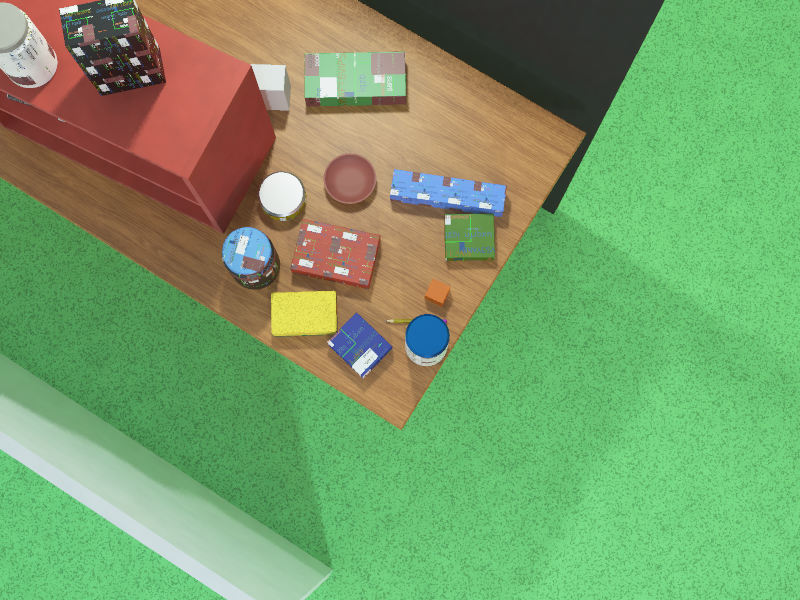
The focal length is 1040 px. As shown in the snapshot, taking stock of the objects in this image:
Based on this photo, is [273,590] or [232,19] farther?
[232,19]

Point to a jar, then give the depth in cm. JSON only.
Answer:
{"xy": [251, 258], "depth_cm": 174.6}

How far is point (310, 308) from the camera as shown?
71.44 inches

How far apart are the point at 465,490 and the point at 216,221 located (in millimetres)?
1018

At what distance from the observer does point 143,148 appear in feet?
5.152

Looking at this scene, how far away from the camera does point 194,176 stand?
158.2cm

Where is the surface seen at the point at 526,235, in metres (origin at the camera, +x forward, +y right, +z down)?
(2.601, 0.316, -0.161)

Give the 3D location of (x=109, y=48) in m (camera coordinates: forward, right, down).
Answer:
(1.448, -0.404, -0.350)

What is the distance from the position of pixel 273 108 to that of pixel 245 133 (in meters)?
0.204

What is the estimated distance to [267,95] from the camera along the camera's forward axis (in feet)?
6.075

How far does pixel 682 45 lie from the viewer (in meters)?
2.700

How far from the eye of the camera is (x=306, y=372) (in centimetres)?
253.5

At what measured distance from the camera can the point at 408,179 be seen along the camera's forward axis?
6.078 ft

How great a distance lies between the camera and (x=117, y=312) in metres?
2.565

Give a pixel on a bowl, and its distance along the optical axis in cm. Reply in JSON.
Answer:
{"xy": [349, 178], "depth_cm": 189.0}

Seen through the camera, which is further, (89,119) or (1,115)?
(1,115)

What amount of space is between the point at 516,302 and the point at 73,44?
1409 mm

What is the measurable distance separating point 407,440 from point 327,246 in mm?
809
